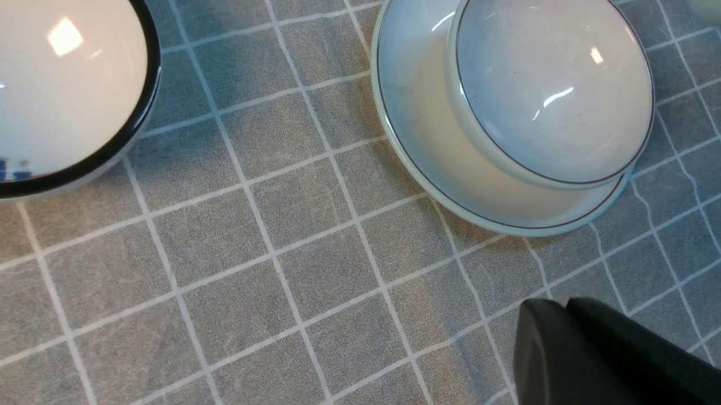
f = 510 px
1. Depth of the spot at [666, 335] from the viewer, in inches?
It's 12.8 inches away.
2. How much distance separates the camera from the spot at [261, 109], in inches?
Roughly 10.6 inches.
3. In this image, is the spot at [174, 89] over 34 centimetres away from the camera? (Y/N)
N.
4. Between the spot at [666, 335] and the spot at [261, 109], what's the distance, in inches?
roughly 11.3 inches
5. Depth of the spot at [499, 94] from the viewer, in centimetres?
It's roughly 28.4 centimetres from the lens.
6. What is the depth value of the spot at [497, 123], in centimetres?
It's 28.2 centimetres away.
